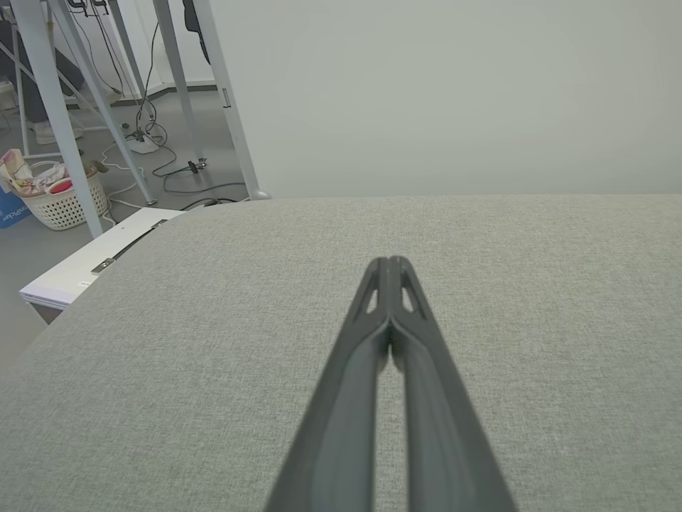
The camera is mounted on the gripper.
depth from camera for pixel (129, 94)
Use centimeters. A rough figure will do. around 231 cm
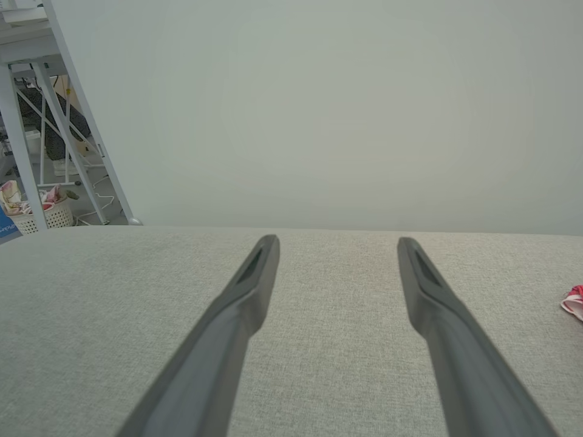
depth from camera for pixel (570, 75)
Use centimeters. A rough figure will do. around 42 cm
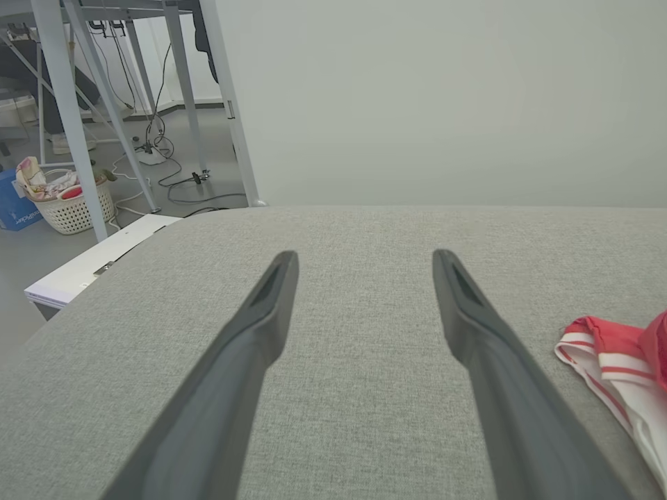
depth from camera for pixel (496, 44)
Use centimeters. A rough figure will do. around 50 cm
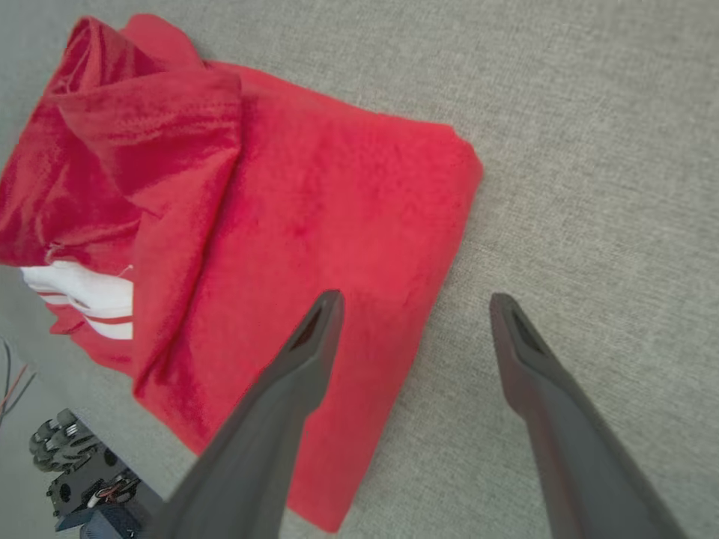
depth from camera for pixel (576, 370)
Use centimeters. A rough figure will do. around 12 cm
